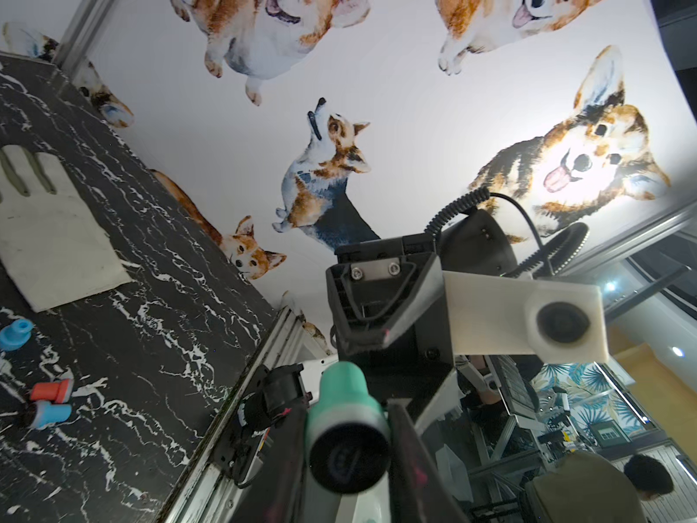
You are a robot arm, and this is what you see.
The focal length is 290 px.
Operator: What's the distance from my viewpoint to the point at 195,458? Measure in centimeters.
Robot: ~45.3 cm
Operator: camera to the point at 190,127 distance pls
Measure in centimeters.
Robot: ~66.9 cm
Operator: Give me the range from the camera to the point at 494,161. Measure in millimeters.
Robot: ~583 mm
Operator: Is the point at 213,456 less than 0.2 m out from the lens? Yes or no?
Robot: No
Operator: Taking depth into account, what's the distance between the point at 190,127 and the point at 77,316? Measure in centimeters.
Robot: ~43.9 cm
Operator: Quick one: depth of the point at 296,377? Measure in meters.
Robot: ~0.502 m
